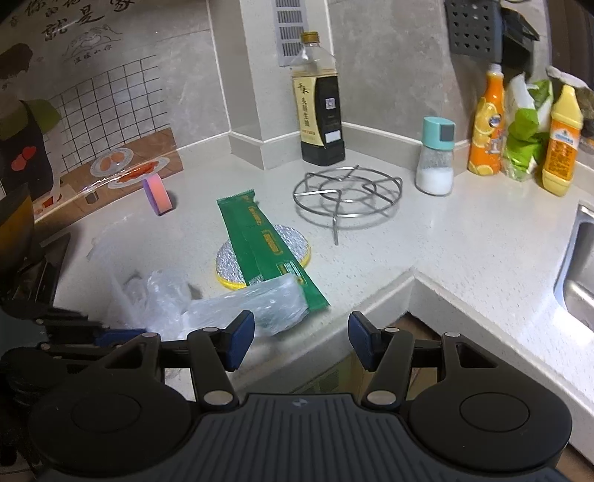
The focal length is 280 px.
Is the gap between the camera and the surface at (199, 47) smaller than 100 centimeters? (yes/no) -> yes
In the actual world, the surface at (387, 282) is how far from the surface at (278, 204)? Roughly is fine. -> 22 centimeters
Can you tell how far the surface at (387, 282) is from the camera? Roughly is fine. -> 26 centimeters
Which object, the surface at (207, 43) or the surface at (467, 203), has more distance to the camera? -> the surface at (207, 43)
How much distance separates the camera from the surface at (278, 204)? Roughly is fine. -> 41 centimeters
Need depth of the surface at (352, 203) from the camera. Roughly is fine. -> 39 centimeters
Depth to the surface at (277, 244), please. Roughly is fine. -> 28 centimeters
